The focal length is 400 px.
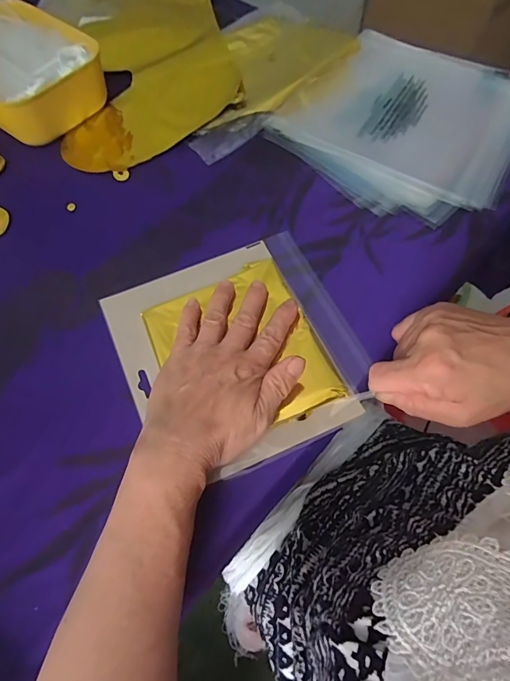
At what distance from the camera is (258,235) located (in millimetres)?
404

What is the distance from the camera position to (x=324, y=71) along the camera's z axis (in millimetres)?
463

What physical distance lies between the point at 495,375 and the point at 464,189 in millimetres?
228

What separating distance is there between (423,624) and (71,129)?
1.852 ft

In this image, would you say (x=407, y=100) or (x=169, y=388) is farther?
(x=407, y=100)

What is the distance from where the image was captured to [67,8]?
569 mm

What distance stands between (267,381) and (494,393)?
0.150 meters

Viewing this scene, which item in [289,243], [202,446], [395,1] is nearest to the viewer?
[202,446]

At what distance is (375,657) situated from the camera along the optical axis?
188 millimetres

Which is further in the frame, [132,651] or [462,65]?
[462,65]

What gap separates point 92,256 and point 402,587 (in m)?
0.364

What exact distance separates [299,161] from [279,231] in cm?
10.3

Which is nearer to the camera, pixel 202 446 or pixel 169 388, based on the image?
pixel 202 446

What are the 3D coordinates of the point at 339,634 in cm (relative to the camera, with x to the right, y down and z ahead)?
(4.6, 16.1, 21.0)

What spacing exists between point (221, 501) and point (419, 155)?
0.387 meters

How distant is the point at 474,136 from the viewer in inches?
17.24

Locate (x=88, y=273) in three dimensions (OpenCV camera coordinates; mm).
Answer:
(-158, -62, 381)

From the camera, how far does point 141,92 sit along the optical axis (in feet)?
1.631

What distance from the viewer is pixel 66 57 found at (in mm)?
462

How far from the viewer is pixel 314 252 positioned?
0.395 metres

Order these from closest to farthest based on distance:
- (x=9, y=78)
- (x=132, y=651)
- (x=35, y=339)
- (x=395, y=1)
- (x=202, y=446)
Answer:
1. (x=132, y=651)
2. (x=202, y=446)
3. (x=35, y=339)
4. (x=9, y=78)
5. (x=395, y=1)

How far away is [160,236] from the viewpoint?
389 millimetres

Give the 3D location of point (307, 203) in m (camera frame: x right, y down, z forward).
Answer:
(0.054, -0.141, 0.428)
